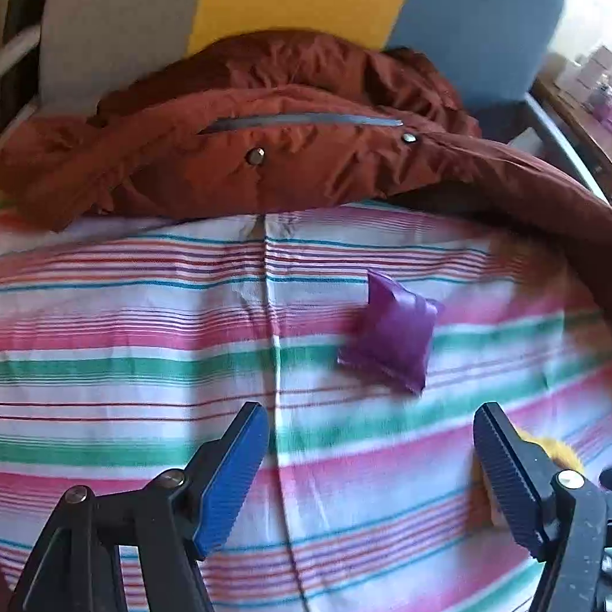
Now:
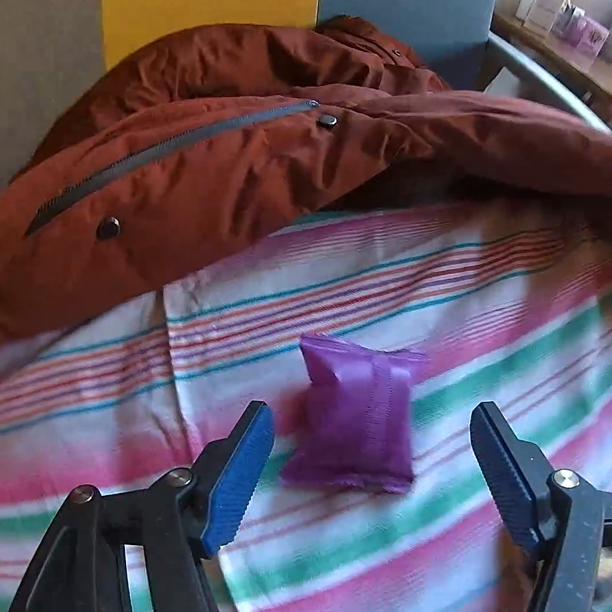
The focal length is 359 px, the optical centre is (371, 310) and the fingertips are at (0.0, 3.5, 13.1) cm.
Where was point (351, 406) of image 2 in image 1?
[400, 317]
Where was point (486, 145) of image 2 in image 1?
[508, 185]
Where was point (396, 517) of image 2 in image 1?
[407, 413]
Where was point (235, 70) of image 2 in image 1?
[338, 76]
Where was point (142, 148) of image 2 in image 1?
[291, 111]
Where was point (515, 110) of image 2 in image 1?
[533, 165]
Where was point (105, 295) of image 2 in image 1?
[224, 205]
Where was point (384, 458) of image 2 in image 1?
[409, 364]
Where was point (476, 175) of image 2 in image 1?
[496, 205]
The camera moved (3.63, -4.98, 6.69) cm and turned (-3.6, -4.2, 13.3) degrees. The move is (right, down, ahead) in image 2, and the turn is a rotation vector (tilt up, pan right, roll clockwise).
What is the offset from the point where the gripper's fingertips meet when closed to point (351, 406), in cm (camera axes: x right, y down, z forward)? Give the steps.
Match in image 1: (400, 317)
Lens distortion: small
Corrected for the turn = (400, 317) rotated by (3.6, 4.2, -13.3) degrees = (425, 285)
Shift in y = 285 − 406 = -121 px
Pixels from centre = 285 − 310 = -25 px
Depth = (focal length × move down − pixels from centre × move ahead) ÷ shift = (359 × (-4.98) − (-25) × 6.69) ÷ (-121) = (-1787.82 − (-167.25)) ÷ (-121) = -1620.57 ÷ (-121) = 13.4 cm
Right of the camera = (x − centre x) × depth ÷ focal length = (351 − 371) × 13.4 ÷ 359 = -0.7 cm
Down from the camera = (y − centre y) × depth ÷ focal length = (406 − 310) × 13.4 ÷ 359 = 3.6 cm
Offset = (right, down, depth) − fingertips = (-0.7, 3.6, 13.4) − (0.0, 3.5, 13.1) = (-0.7, 0.1, 0.3) cm
Between the fingers? yes
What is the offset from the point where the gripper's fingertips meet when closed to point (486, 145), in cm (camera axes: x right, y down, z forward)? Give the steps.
Match in image 1: (508, 185)
Lens distortion: too large to triangulate
Estimated depth ≈ 18.0 cm
Right of the camera ≈ 6.5 cm
Down from the camera ≈ -9.4 cm
Offset = (right, down, depth) − fingertips = (6.5, -9.4, 18.0) − (0.0, 3.5, 13.1) = (6.5, -12.9, 4.9) cm
Between the fingers? no
